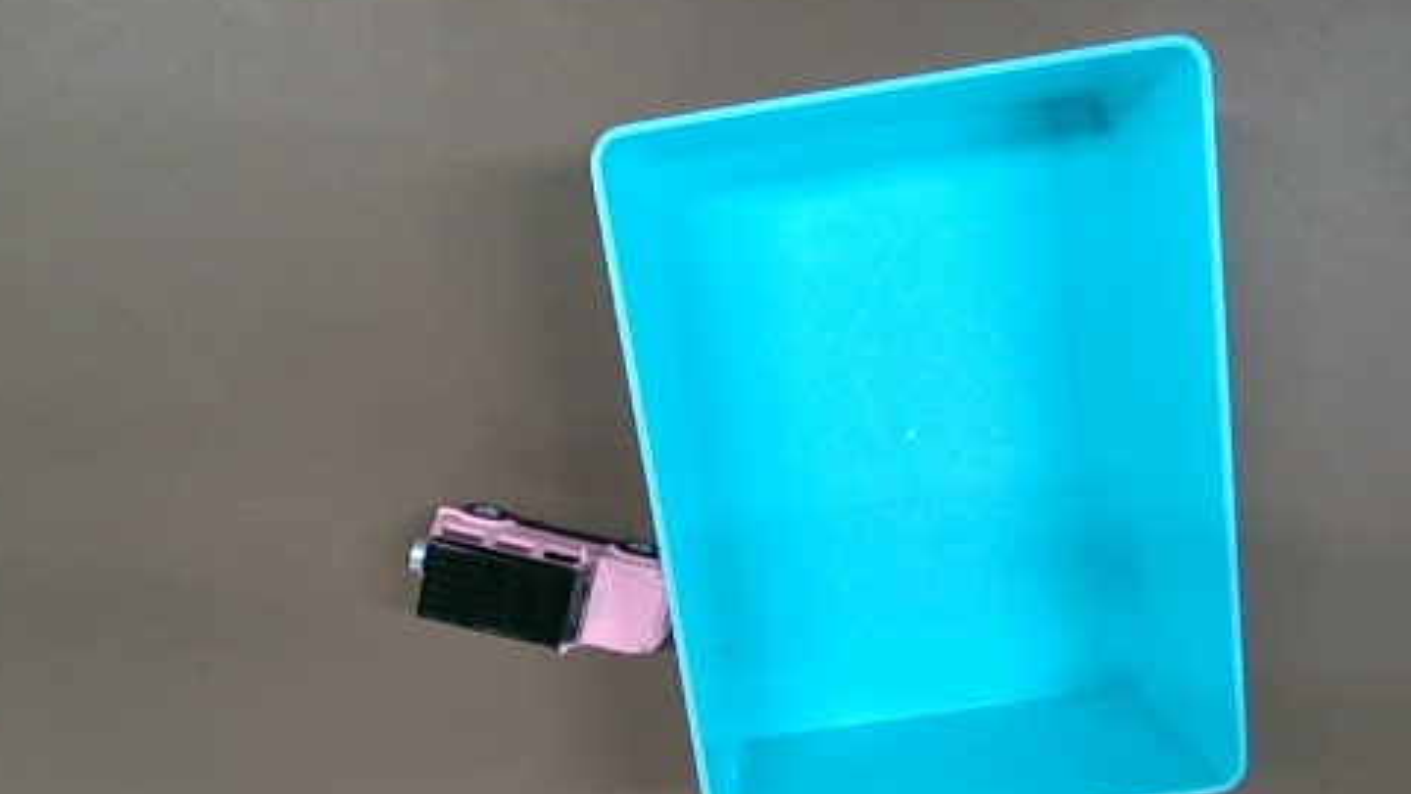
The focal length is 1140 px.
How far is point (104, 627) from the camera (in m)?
0.603
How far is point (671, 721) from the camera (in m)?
0.611
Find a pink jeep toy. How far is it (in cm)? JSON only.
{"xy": [515, 577], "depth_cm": 54.6}
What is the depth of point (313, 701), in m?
0.612
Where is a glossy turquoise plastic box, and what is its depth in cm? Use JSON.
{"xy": [921, 307], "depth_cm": 55.5}
